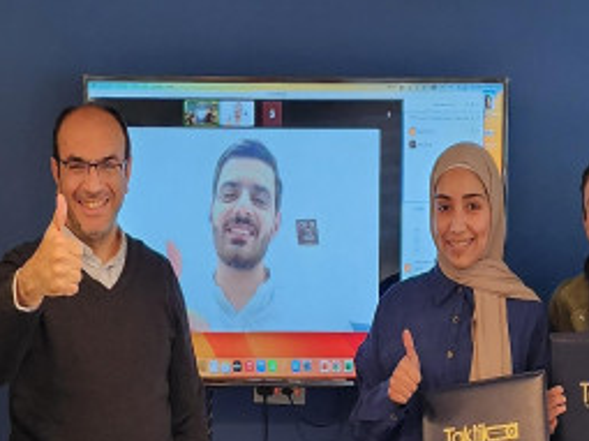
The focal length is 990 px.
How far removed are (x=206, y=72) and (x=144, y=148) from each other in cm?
31

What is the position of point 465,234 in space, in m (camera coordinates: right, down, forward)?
(0.39, 0.03, 2.27)

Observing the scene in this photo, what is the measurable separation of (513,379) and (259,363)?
94cm

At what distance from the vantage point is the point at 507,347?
86.6 inches

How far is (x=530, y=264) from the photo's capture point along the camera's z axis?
2.89 metres

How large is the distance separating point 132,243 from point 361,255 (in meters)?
0.78

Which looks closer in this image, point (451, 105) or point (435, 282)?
point (435, 282)

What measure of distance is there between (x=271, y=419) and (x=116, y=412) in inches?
35.7

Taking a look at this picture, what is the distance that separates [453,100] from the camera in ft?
9.09

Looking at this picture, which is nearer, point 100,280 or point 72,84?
point 100,280

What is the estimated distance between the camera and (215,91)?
280cm

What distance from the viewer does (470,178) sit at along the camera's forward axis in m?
2.27

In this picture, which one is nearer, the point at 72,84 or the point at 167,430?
the point at 167,430

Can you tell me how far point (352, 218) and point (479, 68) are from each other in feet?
1.91

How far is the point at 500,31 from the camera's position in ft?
9.52

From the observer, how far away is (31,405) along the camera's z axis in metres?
2.08

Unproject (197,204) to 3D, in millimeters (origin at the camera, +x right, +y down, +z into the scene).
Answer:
(-274, -43, 2816)

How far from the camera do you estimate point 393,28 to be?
9.56 ft

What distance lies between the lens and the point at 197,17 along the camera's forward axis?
9.64ft

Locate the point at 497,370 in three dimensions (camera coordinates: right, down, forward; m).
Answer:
(0.46, 0.34, 2.18)

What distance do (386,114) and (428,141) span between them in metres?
0.14
